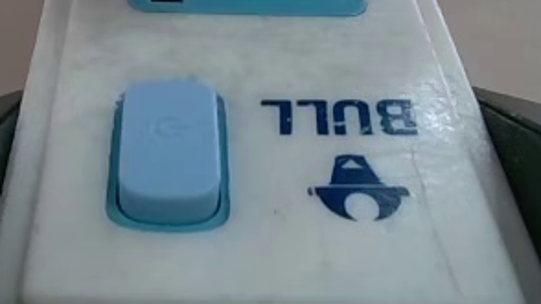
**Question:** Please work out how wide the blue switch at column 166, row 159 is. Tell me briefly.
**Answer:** 12 mm wide.

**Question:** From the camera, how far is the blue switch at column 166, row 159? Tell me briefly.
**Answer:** 78 mm from the camera.

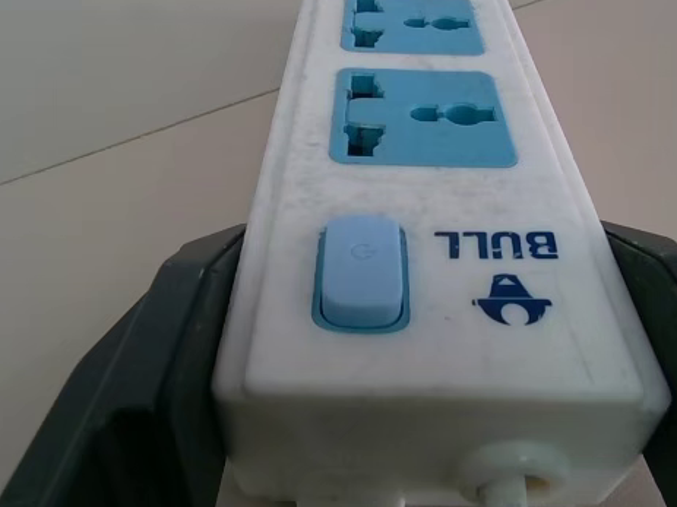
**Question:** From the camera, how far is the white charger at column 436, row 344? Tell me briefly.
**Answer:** 70 mm from the camera.

